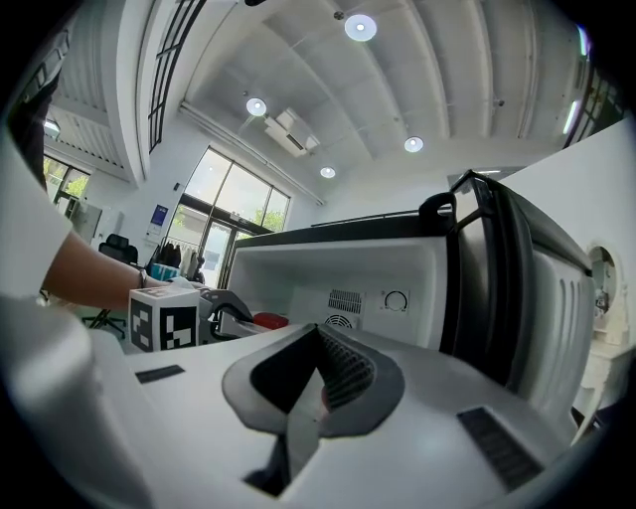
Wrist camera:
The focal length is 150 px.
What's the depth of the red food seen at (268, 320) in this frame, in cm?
Approximately 29.1 centimeters.
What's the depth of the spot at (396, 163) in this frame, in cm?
Approximately 410.6 centimeters.
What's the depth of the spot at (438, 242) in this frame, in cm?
Approximately 9.8 centimeters.
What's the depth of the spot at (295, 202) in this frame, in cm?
Approximately 508.0 centimeters.
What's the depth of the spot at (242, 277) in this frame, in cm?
Approximately 32.9 centimeters.
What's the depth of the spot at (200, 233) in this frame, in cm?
Approximately 321.5 centimeters.
